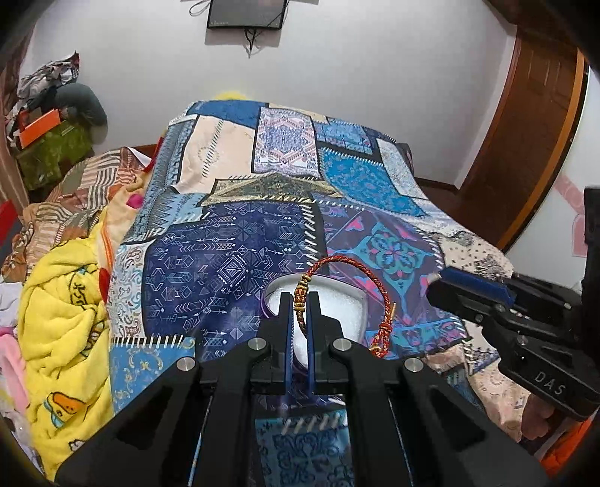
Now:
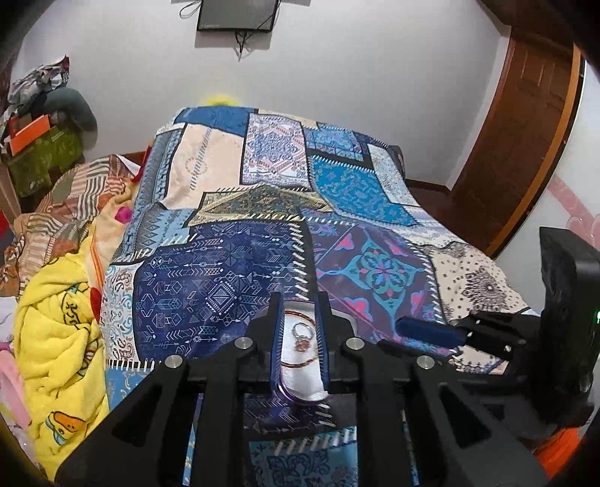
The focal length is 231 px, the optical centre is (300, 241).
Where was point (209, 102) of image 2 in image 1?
[220, 96]
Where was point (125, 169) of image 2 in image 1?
[136, 161]
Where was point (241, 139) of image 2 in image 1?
[252, 131]
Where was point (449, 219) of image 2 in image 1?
[457, 214]
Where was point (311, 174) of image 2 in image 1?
[321, 165]
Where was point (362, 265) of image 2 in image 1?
[372, 246]
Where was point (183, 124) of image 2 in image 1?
[195, 116]
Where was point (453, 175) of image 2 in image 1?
[461, 174]
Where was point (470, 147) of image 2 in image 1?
[478, 146]
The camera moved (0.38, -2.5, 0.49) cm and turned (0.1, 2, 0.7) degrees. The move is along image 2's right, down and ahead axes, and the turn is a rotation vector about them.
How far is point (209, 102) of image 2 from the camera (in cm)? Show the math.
Same point in image 1: (220, 96)
Lens distortion: too large to triangulate
Estimated depth ≈ 108.1 cm
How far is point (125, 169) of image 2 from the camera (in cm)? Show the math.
Same point in image 1: (136, 161)
Lens distortion: too large to triangulate
Estimated depth ≈ 63.6 cm
